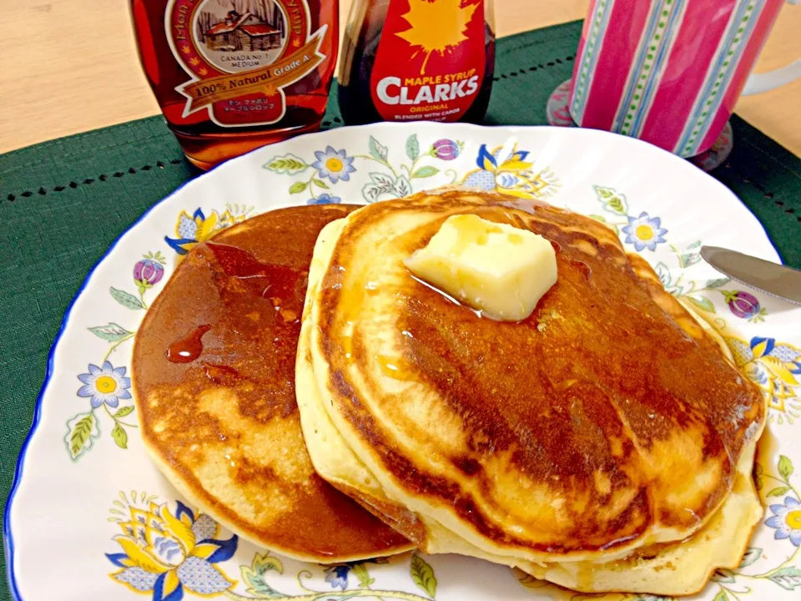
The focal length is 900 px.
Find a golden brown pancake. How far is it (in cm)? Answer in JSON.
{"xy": [521, 395], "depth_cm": 24.2}
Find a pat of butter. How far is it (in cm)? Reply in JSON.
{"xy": [487, 266], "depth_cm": 24.4}
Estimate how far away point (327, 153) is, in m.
0.34
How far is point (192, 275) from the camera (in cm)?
27.7
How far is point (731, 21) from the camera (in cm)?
31.8
